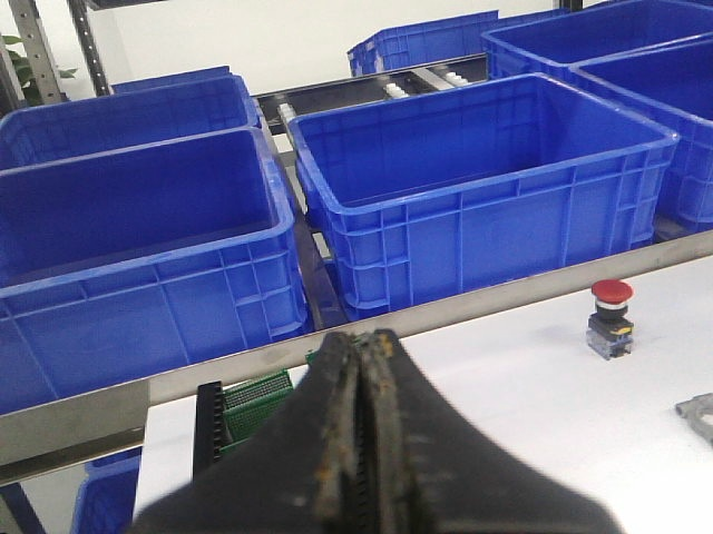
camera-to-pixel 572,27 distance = 1.186 metres.
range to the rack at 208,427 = 0.428 metres.
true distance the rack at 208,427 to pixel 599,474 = 0.316 metres.
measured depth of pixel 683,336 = 0.587 metres.
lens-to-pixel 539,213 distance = 0.638 metres.
